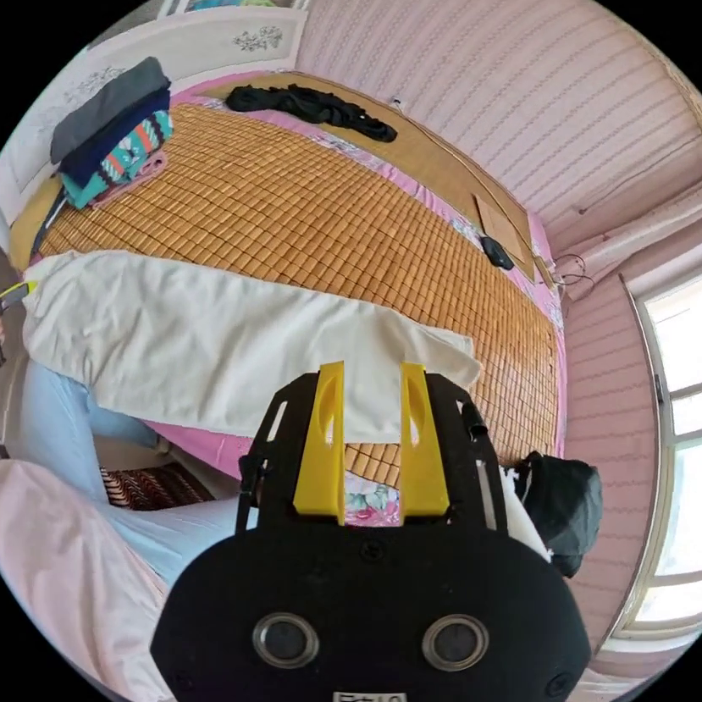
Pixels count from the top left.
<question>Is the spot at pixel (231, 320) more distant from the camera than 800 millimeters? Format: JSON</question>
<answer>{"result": false}</answer>
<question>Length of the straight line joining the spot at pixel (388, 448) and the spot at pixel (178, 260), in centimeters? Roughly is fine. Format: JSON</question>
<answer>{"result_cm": 56}</answer>
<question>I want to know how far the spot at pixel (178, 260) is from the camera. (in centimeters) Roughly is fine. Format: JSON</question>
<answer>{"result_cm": 39}</answer>
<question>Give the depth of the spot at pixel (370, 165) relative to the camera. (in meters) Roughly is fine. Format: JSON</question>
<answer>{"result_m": 0.68}</answer>
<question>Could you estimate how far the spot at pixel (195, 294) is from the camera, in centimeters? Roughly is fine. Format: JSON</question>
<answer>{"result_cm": 36}</answer>
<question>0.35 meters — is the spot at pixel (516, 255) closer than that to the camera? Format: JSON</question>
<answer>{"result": false}</answer>
